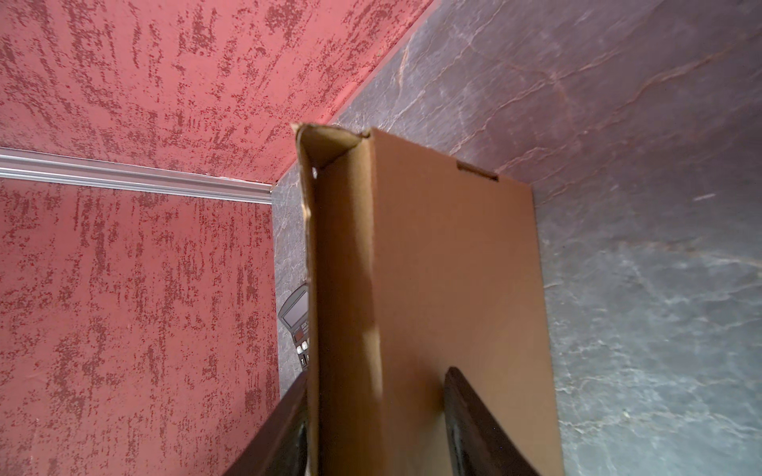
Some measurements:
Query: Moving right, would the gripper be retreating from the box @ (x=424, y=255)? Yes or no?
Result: No.
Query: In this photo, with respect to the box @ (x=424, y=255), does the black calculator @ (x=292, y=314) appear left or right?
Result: Left.
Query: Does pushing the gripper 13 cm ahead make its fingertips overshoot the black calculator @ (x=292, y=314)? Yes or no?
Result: No.
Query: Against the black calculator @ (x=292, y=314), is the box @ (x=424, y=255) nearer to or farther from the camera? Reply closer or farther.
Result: Closer.
